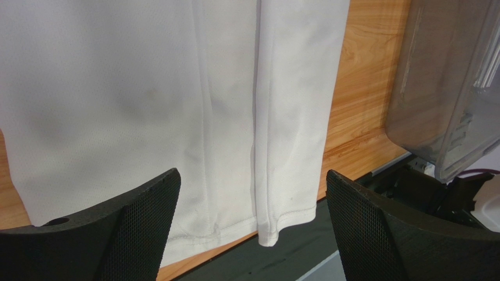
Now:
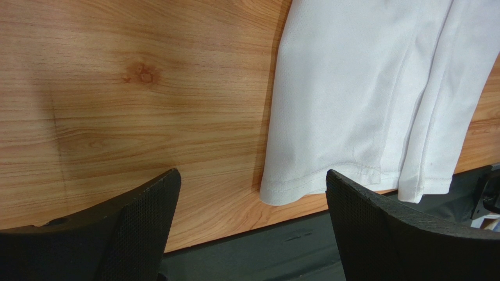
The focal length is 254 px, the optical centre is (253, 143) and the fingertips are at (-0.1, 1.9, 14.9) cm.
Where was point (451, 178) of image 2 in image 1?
[314, 207]
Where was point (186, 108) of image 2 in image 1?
out of view
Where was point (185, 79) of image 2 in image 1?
out of view
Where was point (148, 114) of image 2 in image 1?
out of view
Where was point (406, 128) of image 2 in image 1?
[248, 180]
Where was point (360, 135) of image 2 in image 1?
[182, 211]
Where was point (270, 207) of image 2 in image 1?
out of view
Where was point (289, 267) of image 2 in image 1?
out of view
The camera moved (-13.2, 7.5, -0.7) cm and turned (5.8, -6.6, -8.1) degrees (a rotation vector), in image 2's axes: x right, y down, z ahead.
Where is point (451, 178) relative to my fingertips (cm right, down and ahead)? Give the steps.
In image 1: (314, 207)
Lens distortion: small
Corrected for the turn = (314, 207) rotated by (-5.8, 6.6, 8.1) degrees = (336, 249)
Parallax in x = 336 - 451 = -115 px
Pixels from centre = 336 - 253 = 83 px
Depth = (focal length × move right - pixels from centre × move ahead) / parallax = (254 × (-13.2) - 83 × (-0.7)) / (-115) = (-3352.8 - (-58.1)) / (-115) = -3294.7 / (-115) = 28.6 cm
Right of the camera ≈ 22.6 cm
Down from the camera ≈ 4.1 cm
From the fingertips = (right, down, depth) - fingertips = (22.6, 4.1, 28.6) - (-0.1, 1.9, 14.9) = (22.7, 2.2, 13.7) cm
Would the fingertips close on that exact spot? no
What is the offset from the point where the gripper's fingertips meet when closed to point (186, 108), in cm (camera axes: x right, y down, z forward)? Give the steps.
In image 1: out of view, so can't triangulate
Depth ≈ 14.3 cm
Right of the camera = (x - centre x) × depth / focal length = (186 - 253) × 14.3 / 254 = -3.8 cm
Down from the camera = (y - centre y) × depth / focal length = (108 - 143) × 14.3 / 254 = -2.0 cm
From the fingertips = (right, down, depth) - fingertips = (-3.8, -2.0, 14.3) - (-0.1, 1.9, 14.9) = (-3.7, -3.9, -0.6) cm
Would the fingertips close on that exact spot? no
